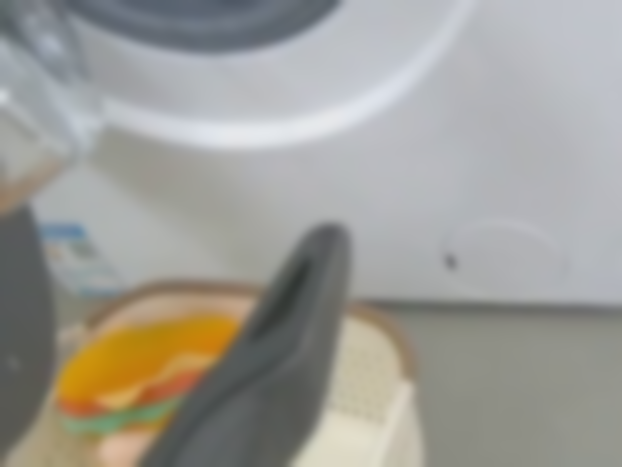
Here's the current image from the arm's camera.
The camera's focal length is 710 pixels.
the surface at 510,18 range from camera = 441 mm
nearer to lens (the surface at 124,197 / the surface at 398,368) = the surface at 398,368
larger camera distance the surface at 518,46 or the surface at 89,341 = the surface at 89,341
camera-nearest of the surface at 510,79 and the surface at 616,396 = the surface at 510,79
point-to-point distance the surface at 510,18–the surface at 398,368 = 266 mm
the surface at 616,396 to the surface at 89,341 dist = 442 mm
